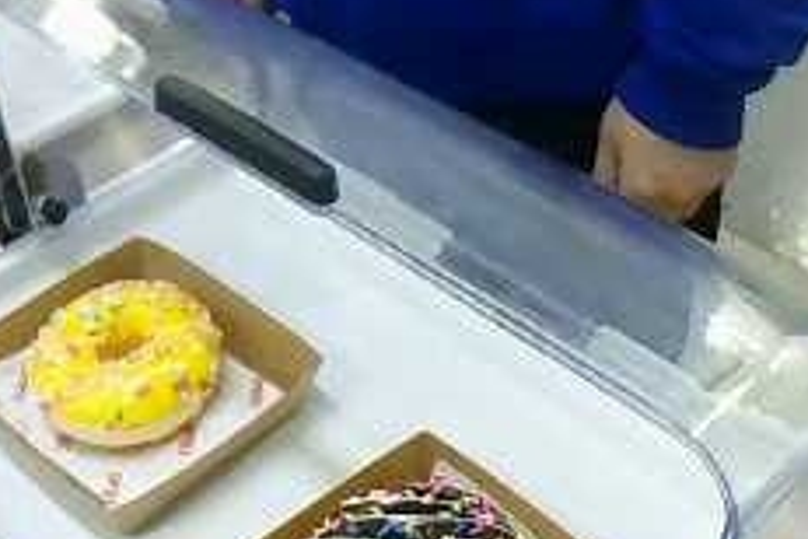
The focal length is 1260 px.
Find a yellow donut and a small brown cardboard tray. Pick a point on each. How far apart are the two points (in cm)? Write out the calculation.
Yellow donut: pixel (124, 362), depth ≈ 58.6 cm
Small brown cardboard tray: pixel (131, 484), depth ≈ 56.5 cm
Difference across the image ≈ 5.5 cm
Depth difference = 58.6 - 56.5 = 2.1 cm
Straight-line distance = √(difference across the image² + depth difference²) = √(5.5² + 2.1²) = 5.9 cm
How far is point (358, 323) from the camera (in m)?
0.638
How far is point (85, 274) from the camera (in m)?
0.644
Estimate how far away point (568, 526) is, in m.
0.533
